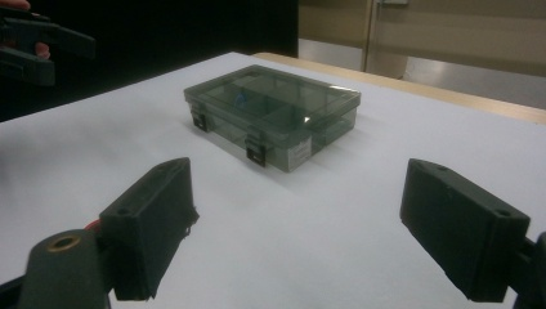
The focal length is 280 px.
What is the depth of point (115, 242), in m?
0.065
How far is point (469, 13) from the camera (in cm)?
129.8
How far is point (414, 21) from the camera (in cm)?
147.8
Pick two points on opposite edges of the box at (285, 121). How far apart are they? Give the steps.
Actual size ≈ 20.8 cm
Edge pixels: (185, 97), (340, 135)
Apparent size = √((340 − 185)² + (135 − 97)²) = 160 px
